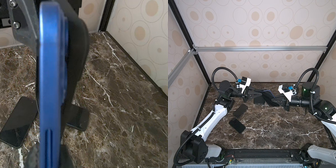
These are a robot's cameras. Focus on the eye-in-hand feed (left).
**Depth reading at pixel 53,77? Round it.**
0.06 meters

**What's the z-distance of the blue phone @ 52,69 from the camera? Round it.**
0.06 meters

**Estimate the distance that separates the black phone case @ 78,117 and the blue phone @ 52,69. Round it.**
0.52 meters

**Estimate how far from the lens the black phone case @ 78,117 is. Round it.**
0.57 meters

